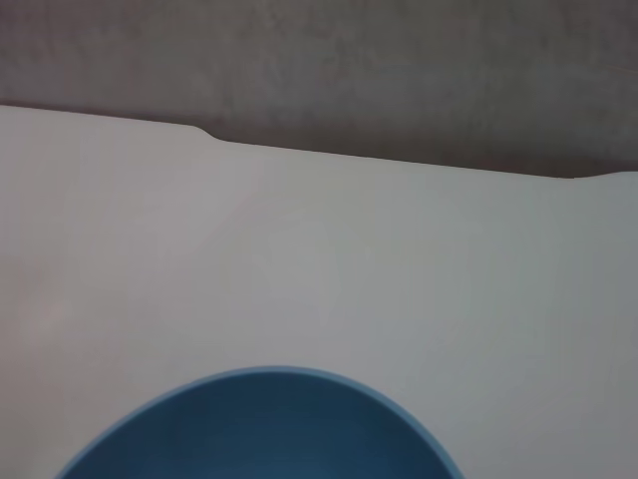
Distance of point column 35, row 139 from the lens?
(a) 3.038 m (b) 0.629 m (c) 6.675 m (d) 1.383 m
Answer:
(b) 0.629 m
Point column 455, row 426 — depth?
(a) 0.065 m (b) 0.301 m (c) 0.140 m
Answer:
(b) 0.301 m
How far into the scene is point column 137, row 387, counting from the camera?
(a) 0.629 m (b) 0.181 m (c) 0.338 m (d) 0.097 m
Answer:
(c) 0.338 m
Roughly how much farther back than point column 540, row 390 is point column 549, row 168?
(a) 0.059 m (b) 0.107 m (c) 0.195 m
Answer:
(c) 0.195 m
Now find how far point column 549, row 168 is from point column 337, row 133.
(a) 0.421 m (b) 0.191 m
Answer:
(b) 0.191 m
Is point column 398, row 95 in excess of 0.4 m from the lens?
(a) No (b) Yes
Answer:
(b) Yes
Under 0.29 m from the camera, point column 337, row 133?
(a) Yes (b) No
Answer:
(b) No
